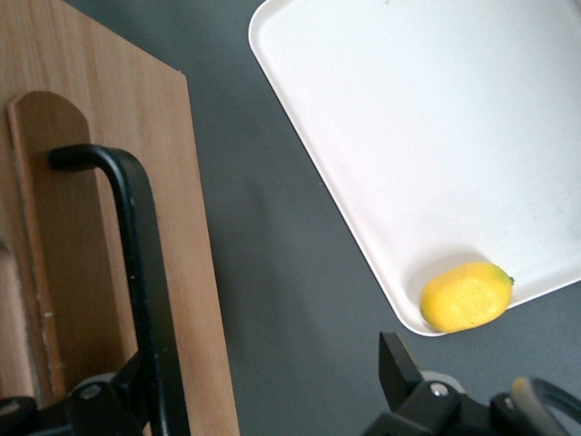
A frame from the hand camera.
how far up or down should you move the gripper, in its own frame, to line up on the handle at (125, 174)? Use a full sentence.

According to the wrist camera, the handle at (125, 174) sits relative to the claw's center line at 7.2 cm up.

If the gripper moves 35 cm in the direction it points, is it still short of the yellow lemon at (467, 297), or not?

no

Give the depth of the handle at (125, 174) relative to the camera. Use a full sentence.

The z-distance from the camera to the handle at (125, 174) is 11.3 cm.

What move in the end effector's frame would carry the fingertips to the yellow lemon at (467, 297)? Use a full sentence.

Using the gripper's own axes, the move from the fingertips to the yellow lemon at (467, 297) is 15.9 cm to the right, 3.5 cm down and 14.6 cm forward.

